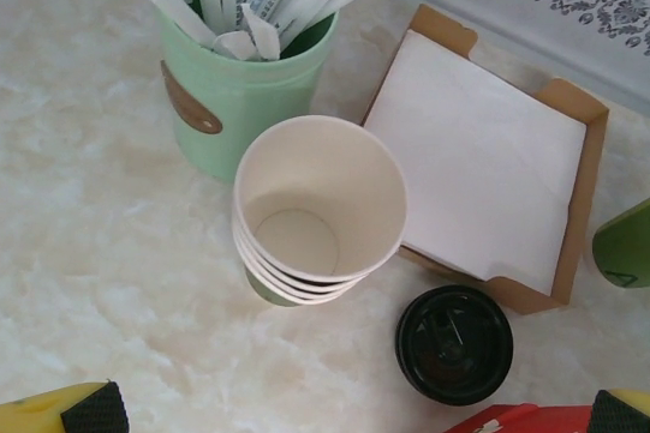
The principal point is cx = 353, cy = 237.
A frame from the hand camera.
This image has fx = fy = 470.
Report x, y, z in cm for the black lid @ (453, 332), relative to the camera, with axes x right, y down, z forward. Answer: [7.9, 7.5, 37.4]
